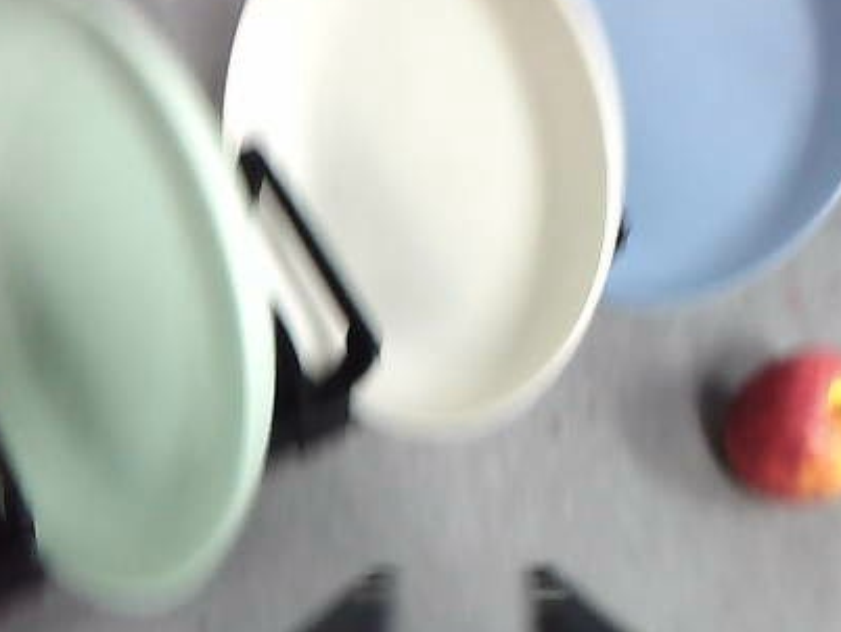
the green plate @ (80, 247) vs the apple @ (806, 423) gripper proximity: The green plate
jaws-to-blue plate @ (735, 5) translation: Right: 127 millimetres, up: 91 millimetres, forward: 363 millimetres
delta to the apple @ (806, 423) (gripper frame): Right: 166 millimetres, down: 97 millimetres, forward: 310 millimetres
